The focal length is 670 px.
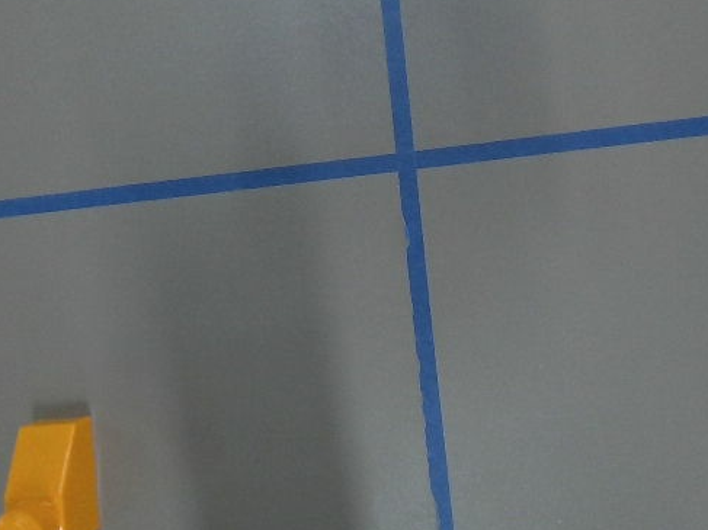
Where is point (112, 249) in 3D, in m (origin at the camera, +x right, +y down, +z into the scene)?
(-0.134, -0.009, 0.377)

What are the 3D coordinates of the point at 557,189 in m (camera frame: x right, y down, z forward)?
(0.108, -0.040, 0.356)

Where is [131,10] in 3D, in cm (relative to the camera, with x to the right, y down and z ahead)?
(-12.4, -14.2, 37.7)

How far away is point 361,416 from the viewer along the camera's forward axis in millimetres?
365

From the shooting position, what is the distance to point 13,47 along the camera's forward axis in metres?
0.383

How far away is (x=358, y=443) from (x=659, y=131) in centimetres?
23.1

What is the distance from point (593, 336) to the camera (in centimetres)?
35.4

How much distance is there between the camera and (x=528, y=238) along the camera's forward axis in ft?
1.173

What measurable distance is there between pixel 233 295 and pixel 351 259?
68 millimetres

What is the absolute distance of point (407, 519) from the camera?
362 millimetres

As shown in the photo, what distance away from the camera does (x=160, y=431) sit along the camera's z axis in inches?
14.72

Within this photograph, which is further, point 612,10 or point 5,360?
point 5,360

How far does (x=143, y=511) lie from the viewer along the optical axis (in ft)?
1.229

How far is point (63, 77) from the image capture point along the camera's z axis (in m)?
0.380

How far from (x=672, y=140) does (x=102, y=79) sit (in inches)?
12.27

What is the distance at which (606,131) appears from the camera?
354mm

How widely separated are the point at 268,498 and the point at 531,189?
220 millimetres

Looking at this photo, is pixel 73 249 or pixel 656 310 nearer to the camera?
pixel 656 310

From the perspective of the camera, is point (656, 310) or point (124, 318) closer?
point (656, 310)

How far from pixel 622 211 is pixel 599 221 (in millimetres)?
13
